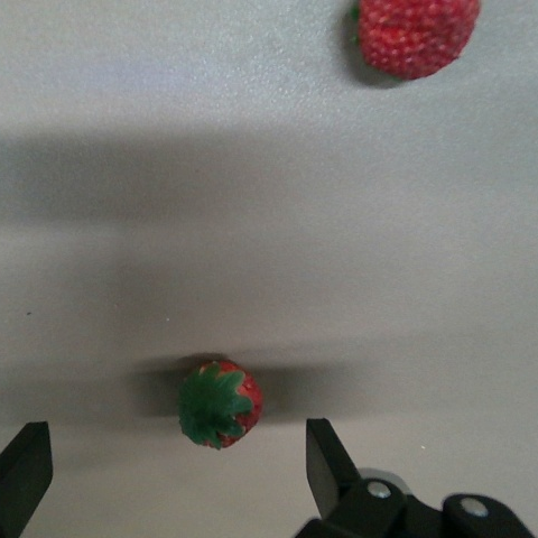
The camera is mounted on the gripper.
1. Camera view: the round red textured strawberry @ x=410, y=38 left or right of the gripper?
right
